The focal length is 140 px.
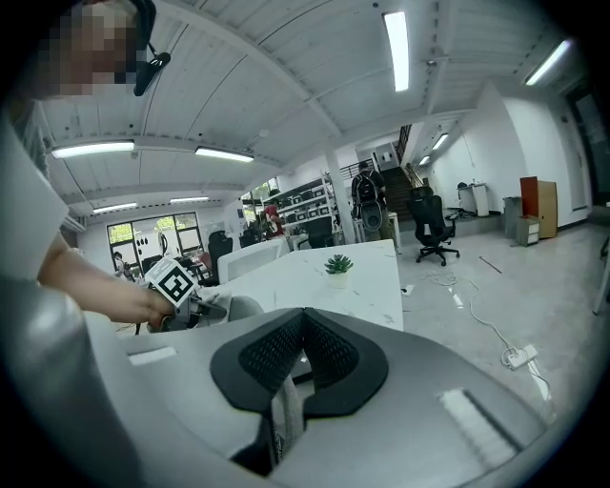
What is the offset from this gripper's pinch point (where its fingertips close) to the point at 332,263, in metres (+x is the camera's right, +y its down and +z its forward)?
(0.077, 0.015, 0.266)

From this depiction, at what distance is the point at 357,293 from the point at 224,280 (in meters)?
0.60

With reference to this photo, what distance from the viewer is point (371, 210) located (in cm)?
214.4

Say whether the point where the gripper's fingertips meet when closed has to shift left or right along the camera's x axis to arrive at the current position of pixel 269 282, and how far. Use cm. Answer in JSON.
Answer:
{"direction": "left", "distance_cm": 13.4}

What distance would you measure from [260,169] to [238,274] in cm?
419.7

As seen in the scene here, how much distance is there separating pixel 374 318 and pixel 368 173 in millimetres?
2334

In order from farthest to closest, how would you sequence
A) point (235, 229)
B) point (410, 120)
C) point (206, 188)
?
point (235, 229)
point (206, 188)
point (410, 120)

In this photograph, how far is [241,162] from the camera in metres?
3.33

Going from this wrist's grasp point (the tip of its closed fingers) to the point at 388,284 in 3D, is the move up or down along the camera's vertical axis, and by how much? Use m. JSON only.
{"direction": "down", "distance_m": 0.063}

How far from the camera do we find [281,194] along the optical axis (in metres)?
3.65

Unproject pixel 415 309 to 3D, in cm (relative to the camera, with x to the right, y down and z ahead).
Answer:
(100.4, 65.9, 105.6)

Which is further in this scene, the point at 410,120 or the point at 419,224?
the point at 410,120

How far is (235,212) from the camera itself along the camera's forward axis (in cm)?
571.5

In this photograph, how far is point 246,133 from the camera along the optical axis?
90.48 inches

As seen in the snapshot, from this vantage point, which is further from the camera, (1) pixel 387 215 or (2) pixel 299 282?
(1) pixel 387 215

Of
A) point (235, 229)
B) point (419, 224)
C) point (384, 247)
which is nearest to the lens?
point (384, 247)

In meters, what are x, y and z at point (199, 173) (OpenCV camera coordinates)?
(-2.769, -1.666, 3.101)

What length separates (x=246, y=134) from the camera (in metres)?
2.32

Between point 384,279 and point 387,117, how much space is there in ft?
12.23

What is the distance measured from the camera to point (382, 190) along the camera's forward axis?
6.799 ft

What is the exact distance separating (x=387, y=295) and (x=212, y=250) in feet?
6.94

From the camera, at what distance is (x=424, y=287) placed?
4.201ft

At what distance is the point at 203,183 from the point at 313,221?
363.2 centimetres

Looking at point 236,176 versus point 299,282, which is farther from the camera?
point 236,176

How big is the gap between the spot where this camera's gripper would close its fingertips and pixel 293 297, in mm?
295

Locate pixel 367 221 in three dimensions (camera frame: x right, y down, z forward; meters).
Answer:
(0.995, -0.257, 2.210)

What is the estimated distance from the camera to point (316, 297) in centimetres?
35.0
